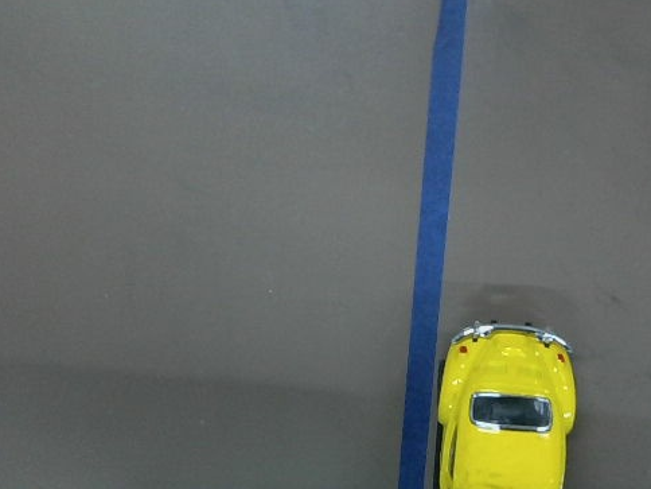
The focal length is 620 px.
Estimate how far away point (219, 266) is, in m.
0.231
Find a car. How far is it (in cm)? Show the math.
Location: (507, 380)
Edges: (436, 461), (564, 470)
Apparent span = sqrt((564 - 436)^2 + (470 - 461)^2) = 128 px
True span: about 4.2 cm
Distance = focal length * true span / apparent span = 620 * 4.2 / 128 = 20.3 cm
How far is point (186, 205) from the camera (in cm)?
22.7
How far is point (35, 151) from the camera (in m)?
0.228
